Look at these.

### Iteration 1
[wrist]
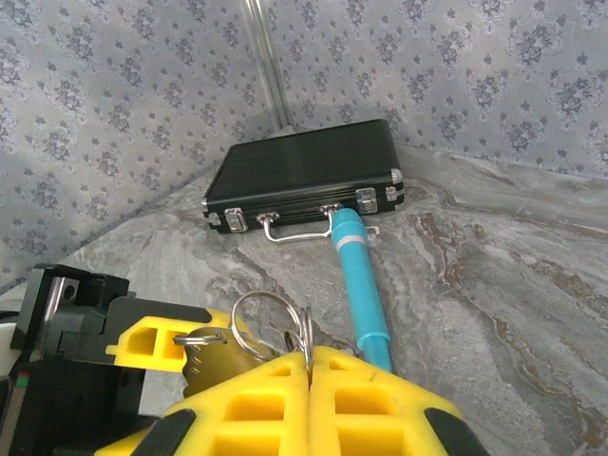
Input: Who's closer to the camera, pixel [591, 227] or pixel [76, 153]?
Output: Pixel [591, 227].

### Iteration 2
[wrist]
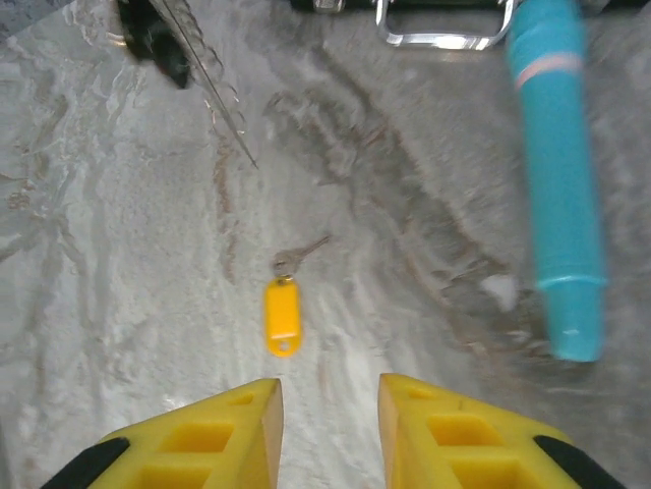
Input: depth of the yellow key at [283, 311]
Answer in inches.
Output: Approx. 9.3 in.
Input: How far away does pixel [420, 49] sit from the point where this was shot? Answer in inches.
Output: Approx. 12.4 in.
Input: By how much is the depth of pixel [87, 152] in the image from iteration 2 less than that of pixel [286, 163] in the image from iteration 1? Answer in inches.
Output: 10.2 in.
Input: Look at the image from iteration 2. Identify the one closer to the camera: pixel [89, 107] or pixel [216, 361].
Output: Pixel [216, 361].
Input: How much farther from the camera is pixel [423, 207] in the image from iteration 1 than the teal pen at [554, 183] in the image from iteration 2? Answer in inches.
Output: 12.4 in.
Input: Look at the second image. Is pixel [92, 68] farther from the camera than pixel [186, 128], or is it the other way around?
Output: Pixel [92, 68].
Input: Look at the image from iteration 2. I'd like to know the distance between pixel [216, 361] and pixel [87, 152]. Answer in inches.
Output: Approx. 8.8 in.
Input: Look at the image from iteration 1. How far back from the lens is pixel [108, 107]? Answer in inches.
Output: Approx. 26.0 in.
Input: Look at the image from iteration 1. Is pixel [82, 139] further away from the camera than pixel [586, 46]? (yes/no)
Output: Yes.
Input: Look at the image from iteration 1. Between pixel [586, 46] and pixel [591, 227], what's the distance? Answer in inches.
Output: Approx. 8.8 in.
